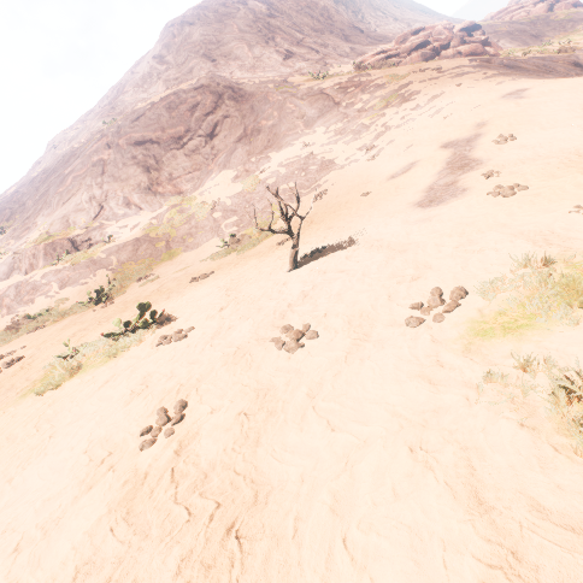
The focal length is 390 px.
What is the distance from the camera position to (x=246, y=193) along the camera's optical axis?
1844cm

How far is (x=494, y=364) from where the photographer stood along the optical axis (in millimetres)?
3273

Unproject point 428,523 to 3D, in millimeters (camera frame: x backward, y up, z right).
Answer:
(-2313, -1334, 802)

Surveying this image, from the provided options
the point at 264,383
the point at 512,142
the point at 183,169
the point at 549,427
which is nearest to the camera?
the point at 549,427

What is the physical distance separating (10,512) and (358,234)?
25.6 ft

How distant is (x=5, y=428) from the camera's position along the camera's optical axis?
668cm

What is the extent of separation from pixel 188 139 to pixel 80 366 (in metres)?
21.5

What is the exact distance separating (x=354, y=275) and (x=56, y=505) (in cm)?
494

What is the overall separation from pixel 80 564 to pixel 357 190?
1249 centimetres

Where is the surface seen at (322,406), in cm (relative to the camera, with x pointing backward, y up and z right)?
(-375, -107, 30)

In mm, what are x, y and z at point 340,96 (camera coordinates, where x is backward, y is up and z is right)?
(-21927, 11682, 2932)

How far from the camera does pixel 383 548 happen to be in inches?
90.6

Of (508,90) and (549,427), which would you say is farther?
(508,90)

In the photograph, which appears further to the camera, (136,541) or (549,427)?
(136,541)

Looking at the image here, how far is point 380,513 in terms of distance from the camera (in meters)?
2.51

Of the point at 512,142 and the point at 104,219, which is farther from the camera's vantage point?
the point at 104,219

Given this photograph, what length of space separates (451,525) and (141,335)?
24.3 ft

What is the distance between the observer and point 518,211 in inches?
255

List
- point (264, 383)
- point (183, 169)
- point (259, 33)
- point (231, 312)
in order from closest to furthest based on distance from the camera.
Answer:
point (264, 383) < point (231, 312) < point (183, 169) < point (259, 33)

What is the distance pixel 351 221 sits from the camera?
11.1m

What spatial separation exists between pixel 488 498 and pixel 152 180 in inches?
1053

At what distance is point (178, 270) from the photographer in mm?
15367

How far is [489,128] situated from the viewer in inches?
469
